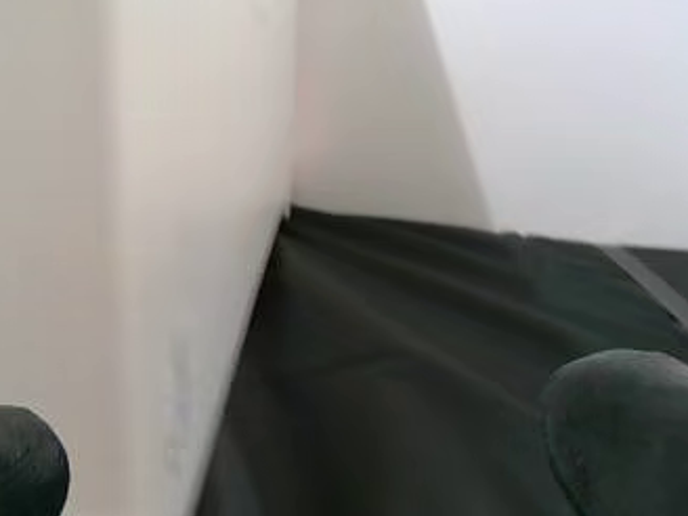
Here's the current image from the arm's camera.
<question>Which one is farther, camera-wise: the point at column 208, row 479 or the point at column 422, row 418?
1: the point at column 422, row 418 2: the point at column 208, row 479</question>
<answer>1: the point at column 422, row 418</answer>
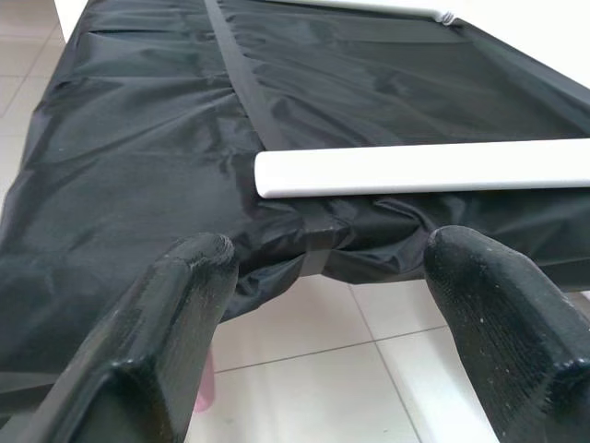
<question>Which one is farther, camera-wise: the point at column 203, row 49 or the point at column 243, row 238?
1: the point at column 243, row 238 2: the point at column 203, row 49</question>
<answer>2: the point at column 203, row 49</answer>
